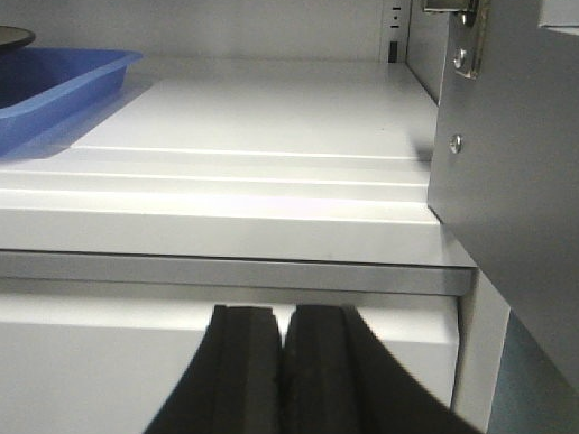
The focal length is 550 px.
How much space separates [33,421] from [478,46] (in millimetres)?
304

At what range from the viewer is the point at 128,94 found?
18.79 inches

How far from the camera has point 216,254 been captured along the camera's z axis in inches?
10.96

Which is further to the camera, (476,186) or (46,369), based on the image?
(46,369)

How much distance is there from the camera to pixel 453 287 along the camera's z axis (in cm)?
28.2

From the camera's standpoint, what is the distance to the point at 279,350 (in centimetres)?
9.7

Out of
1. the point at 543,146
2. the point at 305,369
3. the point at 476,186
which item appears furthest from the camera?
the point at 476,186

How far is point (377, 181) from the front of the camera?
0.302m

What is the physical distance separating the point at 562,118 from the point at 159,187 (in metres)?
0.198

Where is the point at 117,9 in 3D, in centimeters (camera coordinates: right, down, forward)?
(-20.3, -24.5, 64.8)

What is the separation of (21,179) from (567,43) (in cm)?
26.4

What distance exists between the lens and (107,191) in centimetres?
29.1

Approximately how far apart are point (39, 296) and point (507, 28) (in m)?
0.259

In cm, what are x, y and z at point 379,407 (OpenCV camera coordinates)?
(1.2, 2.6, 7.8)

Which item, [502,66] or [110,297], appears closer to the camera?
[502,66]

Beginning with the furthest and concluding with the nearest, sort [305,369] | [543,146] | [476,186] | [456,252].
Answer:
[456,252], [476,186], [543,146], [305,369]

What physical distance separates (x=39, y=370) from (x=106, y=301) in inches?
2.14

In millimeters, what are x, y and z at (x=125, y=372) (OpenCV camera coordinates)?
(-89, 84, 304)

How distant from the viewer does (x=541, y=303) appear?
0.180 metres

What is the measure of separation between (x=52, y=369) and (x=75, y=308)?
0.038 meters

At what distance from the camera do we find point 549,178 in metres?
0.174

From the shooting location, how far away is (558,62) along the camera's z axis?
0.168 m
